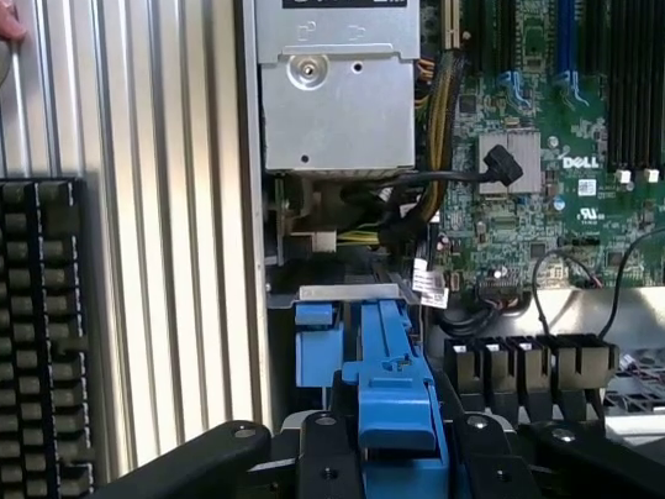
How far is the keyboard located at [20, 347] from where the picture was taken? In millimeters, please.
The depth is 358 mm.
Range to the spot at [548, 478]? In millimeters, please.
The spot at [548, 478] sits about 99 mm away.
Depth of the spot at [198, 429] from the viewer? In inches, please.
It's 15.6 in away.
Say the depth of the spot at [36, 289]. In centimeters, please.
The camera is 35.3 cm from the spot at [36, 289].
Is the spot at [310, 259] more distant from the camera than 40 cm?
No.
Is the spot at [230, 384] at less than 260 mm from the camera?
No.
